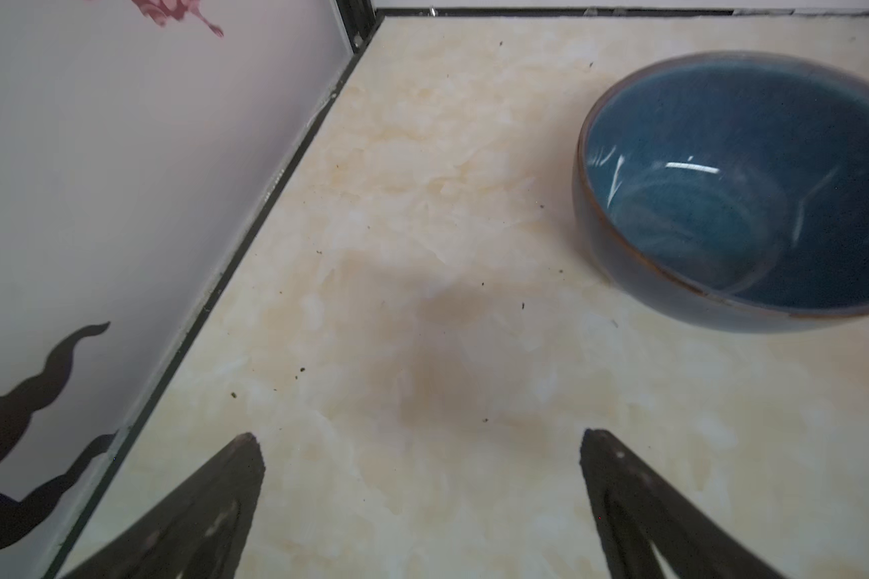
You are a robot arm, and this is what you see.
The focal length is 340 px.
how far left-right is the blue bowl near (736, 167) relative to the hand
18.1 cm right
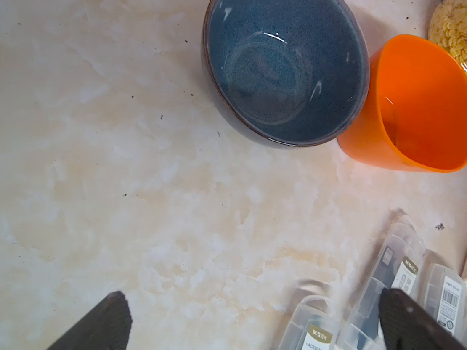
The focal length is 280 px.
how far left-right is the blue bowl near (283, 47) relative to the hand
3.1 cm right
